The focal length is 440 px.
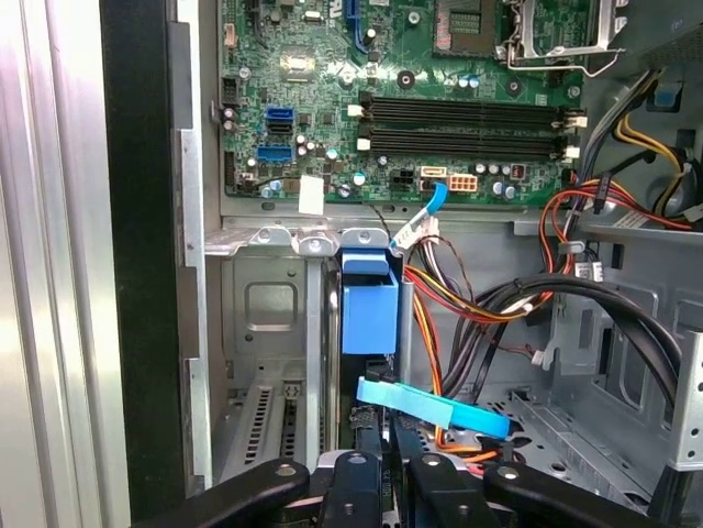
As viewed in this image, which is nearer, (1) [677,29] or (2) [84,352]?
(1) [677,29]

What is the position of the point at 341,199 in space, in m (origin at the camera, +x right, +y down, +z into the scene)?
(-0.007, -0.049, 0.305)

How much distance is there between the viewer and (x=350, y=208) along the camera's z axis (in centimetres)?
31.1

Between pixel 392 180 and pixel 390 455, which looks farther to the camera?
pixel 392 180

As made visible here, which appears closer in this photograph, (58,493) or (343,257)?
(343,257)

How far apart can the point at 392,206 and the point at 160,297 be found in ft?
0.669

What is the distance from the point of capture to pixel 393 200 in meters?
0.308

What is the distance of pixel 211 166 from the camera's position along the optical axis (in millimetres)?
272

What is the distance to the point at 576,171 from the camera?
31.8 centimetres

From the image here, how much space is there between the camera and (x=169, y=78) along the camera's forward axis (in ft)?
0.443

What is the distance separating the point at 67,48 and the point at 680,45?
38.7 centimetres

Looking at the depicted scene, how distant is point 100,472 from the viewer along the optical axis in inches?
13.12

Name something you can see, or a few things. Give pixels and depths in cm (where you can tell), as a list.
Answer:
- disk (369, 308): 16.8 cm
- flat blue cable (434, 405)

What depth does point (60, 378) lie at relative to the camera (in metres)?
0.319

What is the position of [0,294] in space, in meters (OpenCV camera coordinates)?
(-0.252, 0.018, 0.308)

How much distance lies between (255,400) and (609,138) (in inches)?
12.80

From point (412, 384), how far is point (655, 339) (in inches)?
6.56

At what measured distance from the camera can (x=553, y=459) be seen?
266 millimetres
